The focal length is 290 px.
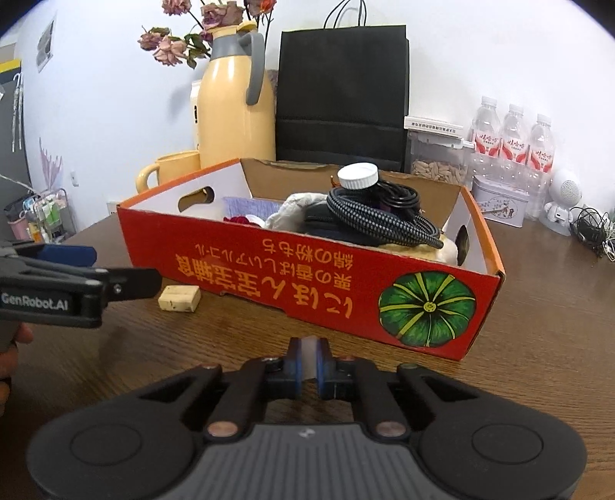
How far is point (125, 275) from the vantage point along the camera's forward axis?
0.436ft

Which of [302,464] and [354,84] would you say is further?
[354,84]

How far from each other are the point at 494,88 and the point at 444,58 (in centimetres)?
12.0

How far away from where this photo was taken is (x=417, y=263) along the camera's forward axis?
147 millimetres

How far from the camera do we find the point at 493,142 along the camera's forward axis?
0.421 meters

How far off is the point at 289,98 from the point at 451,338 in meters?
0.527

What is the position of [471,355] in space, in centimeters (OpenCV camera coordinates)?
(11.8, 5.6, 17.7)

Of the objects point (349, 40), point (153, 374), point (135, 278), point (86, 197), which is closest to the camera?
point (135, 278)

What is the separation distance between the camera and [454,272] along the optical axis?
5.55 inches

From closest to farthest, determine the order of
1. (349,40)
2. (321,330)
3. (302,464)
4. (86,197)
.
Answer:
(302,464), (321,330), (349,40), (86,197)

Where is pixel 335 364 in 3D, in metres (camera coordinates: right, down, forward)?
(0.010, 0.031, 0.100)

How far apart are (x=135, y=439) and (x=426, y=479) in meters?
0.059

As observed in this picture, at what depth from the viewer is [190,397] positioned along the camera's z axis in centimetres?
6.7

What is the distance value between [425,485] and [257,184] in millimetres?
435

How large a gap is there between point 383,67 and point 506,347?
0.466m

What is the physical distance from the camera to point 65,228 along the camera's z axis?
1339 millimetres

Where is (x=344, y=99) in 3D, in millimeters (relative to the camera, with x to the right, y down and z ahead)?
(67, -327, 449)

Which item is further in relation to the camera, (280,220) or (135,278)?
(280,220)

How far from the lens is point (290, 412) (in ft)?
0.480

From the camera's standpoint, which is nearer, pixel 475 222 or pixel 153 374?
pixel 153 374

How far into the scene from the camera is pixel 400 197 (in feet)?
0.678

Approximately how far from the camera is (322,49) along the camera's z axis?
41.3cm

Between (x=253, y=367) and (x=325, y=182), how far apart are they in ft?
1.095
